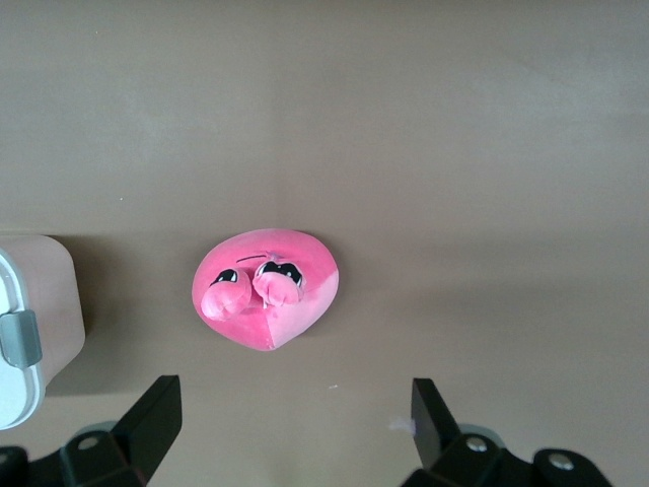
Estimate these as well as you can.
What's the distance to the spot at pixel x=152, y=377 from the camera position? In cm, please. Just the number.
61.6
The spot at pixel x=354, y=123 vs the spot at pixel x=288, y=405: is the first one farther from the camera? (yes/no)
No.
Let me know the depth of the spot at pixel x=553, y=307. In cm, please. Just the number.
59.2
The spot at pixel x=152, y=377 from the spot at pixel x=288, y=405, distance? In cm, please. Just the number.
21.9
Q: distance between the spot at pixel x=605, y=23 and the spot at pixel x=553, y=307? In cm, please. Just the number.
39.6
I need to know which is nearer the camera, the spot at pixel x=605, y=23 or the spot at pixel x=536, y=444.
spot at pixel x=605, y=23
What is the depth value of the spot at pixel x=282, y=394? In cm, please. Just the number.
62.1
